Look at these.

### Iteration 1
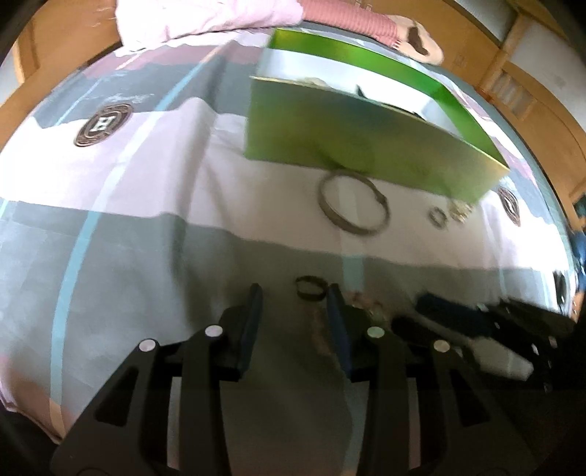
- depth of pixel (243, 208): 15.0cm
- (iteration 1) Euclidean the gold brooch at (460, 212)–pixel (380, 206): 11.7cm

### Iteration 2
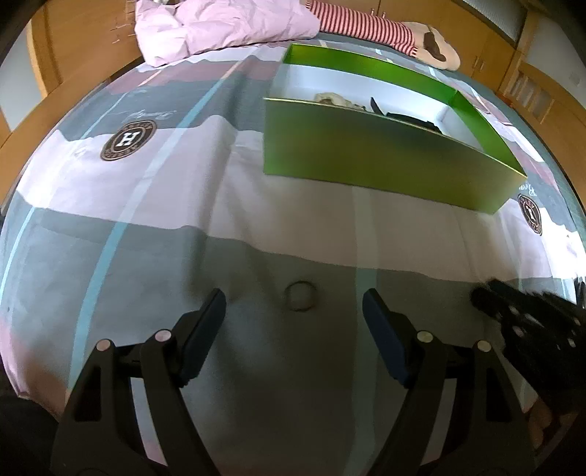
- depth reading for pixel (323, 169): 17.6cm
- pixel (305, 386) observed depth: 10.7cm
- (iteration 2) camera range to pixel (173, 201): 16.4cm

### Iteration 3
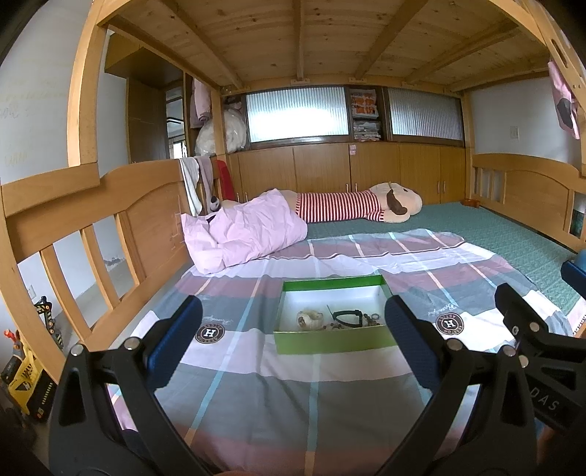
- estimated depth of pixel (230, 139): 140.7cm
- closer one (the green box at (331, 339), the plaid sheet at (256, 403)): the plaid sheet
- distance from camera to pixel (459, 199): 151.2cm
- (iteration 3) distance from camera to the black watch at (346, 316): 53.3cm
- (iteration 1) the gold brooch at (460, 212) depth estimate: 20.0cm
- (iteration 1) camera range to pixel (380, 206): 17.6cm
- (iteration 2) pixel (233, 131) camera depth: 21.1cm
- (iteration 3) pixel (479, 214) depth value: 117.2cm
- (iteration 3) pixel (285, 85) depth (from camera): 127.4cm
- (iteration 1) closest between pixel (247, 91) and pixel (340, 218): pixel (340, 218)
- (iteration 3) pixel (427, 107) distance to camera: 133.5cm
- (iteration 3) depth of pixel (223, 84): 122.9cm
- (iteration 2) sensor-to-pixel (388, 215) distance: 17.6cm
